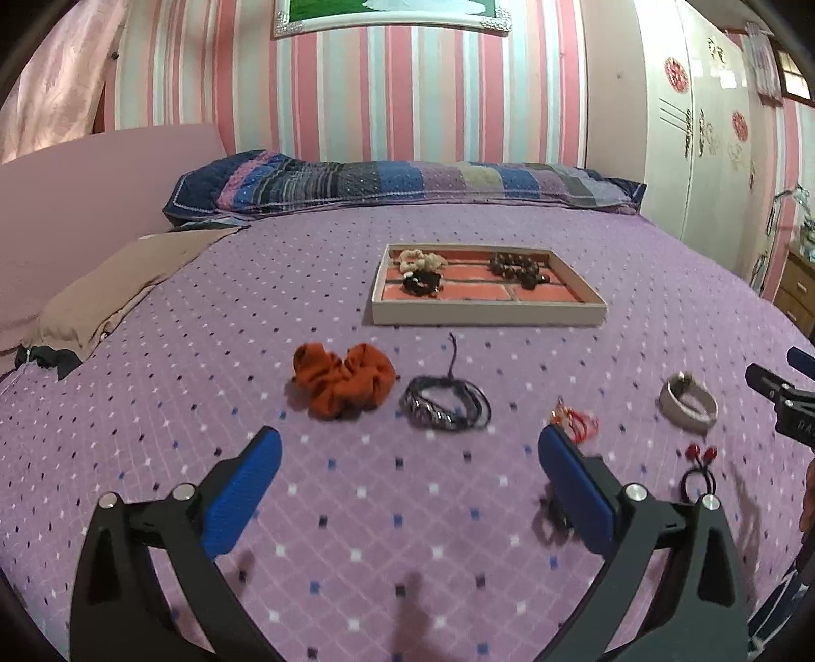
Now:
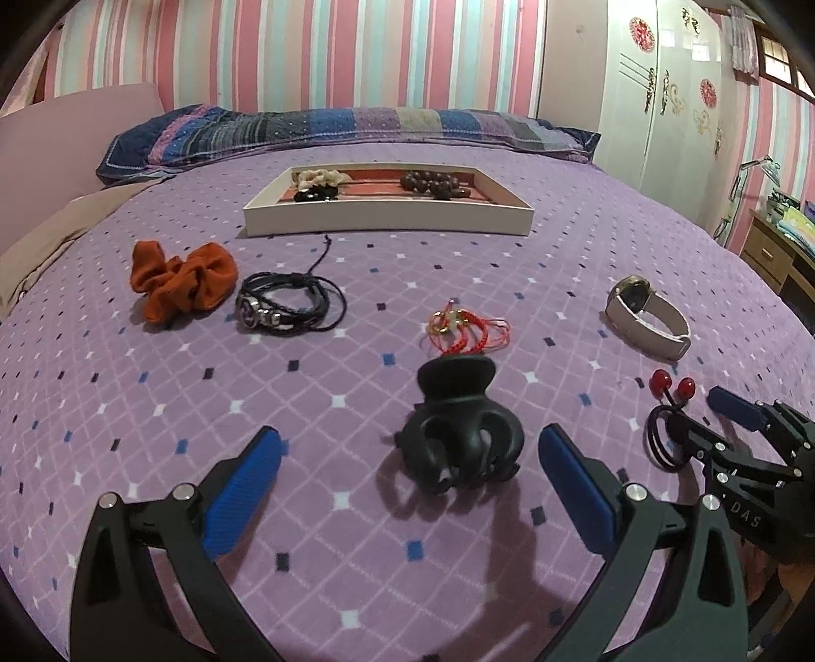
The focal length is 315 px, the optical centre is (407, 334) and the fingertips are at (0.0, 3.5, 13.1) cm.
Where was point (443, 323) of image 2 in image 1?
[558, 420]
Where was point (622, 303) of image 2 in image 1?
[671, 394]
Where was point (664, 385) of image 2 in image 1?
[695, 453]
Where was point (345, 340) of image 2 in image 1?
[496, 435]
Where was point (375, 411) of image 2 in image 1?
[527, 485]
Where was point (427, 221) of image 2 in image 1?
[526, 319]
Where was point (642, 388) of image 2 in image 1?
[679, 457]
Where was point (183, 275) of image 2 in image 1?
[362, 383]
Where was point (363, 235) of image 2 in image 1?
[476, 331]
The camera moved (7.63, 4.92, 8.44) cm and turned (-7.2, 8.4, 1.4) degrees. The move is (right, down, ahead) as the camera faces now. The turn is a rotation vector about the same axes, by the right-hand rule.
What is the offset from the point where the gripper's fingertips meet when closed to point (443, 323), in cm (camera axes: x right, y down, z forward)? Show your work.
Match in image 1: (558, 420)
Lens distortion: too large to triangulate
Estimated depth ≈ 19.8 cm
Right of the camera = (x − centre x) × depth / focal length = (443 − 407) × 19.8 / 315 = 2.3 cm
Down from the camera = (y − centre y) × depth / focal length = (323 − 334) × 19.8 / 315 = -0.7 cm
From the fingertips = (right, down, depth) − fingertips = (2.3, -0.7, 19.8) − (0.0, 3.5, 13.1) = (2.3, -4.2, 6.7) cm
Between the fingers? no
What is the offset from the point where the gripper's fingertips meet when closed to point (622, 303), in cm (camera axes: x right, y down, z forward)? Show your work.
Match in image 1: (671, 394)
Lens distortion: too large to triangulate
Estimated depth ≈ 20.0 cm
Right of the camera ≈ 16.5 cm
Down from the camera ≈ -2.4 cm
From the fingertips = (right, down, depth) − fingertips = (16.5, -2.4, 20.0) − (0.0, 3.5, 13.1) = (16.5, -5.9, 6.9) cm
Between the fingers? no
